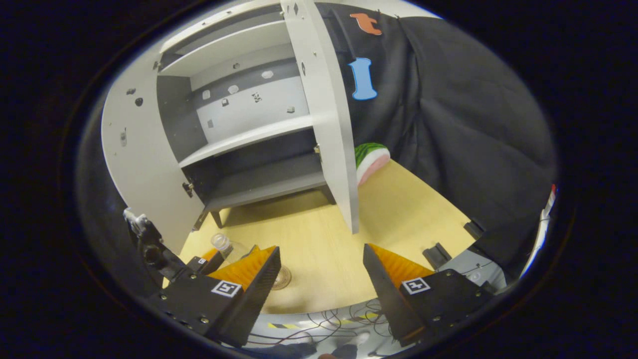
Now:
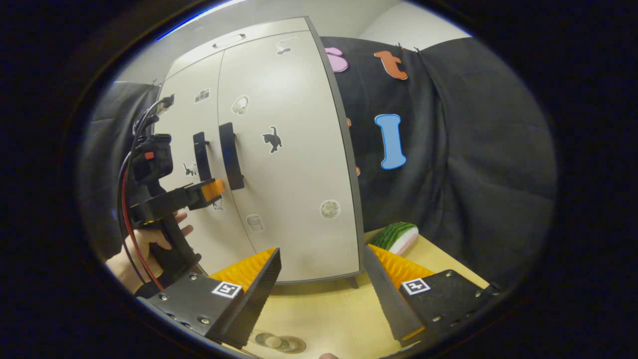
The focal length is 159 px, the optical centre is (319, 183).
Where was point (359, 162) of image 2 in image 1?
hidden
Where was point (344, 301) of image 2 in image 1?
[324, 218]
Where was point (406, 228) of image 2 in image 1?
[376, 147]
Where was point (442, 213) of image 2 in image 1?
[416, 149]
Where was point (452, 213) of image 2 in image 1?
[426, 149]
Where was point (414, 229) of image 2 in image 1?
[385, 150]
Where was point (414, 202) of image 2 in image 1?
[386, 134]
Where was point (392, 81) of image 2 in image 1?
[365, 35]
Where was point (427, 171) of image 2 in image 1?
[399, 106]
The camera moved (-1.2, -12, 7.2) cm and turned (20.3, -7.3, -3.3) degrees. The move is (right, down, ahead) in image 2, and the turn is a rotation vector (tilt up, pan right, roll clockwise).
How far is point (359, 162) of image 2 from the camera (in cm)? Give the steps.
Same point in image 1: hidden, so can't triangulate
Estimated depth: about 71.7 cm
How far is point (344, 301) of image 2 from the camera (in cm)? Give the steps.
Same point in image 1: (324, 218)
Lens distortion: too large to triangulate
Estimated depth: about 38.7 cm
